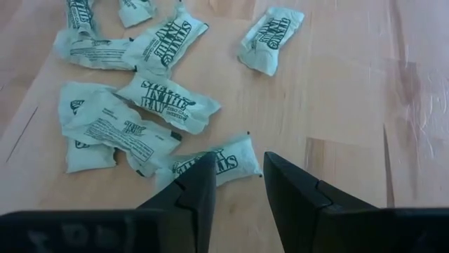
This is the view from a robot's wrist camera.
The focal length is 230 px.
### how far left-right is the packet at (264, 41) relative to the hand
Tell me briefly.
0.6 in to the right.

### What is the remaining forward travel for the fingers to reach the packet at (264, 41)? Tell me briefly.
2.3 in along the approach axis.

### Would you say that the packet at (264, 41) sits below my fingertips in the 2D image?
No.

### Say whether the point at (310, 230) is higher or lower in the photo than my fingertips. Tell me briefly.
In the photo, the point at (310, 230) appears lower than the fingertips.

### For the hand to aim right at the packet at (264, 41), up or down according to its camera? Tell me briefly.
Needs to go up.

